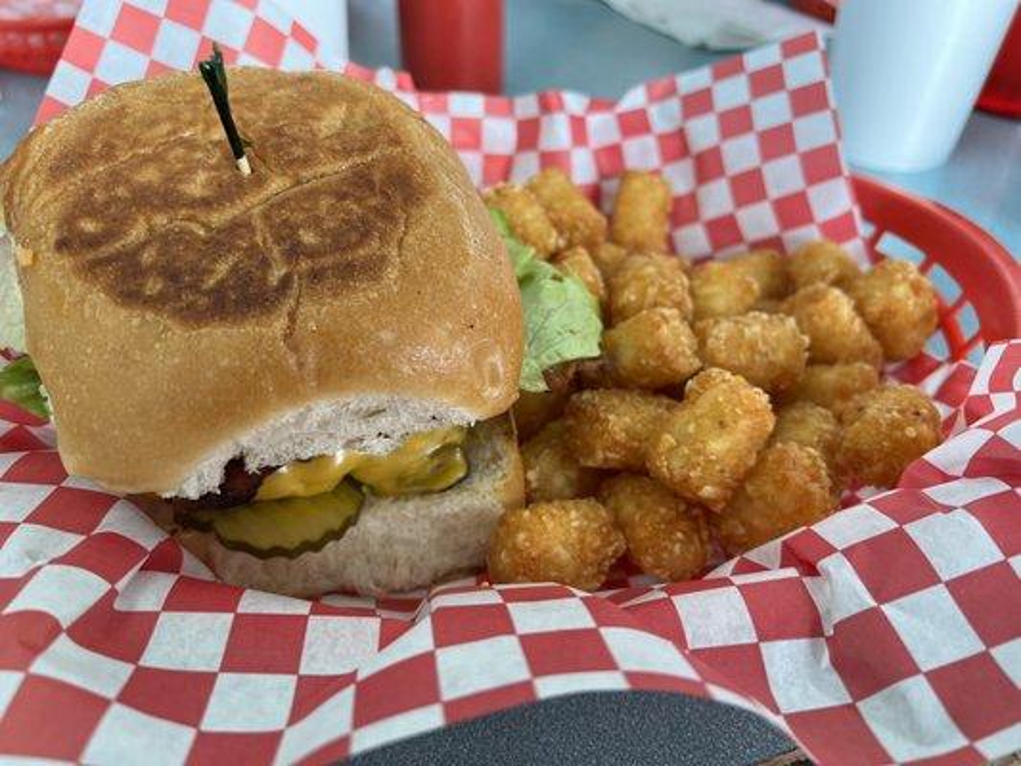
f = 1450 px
the tater tot at (711, 437) broader than 5 centimeters
Answer: nope
The pickle slice at (282, 523) — real length? Reply in plain English.
Answer: The real-world length of the pickle slice at (282, 523) comes to approximately 4.1 centimeters.
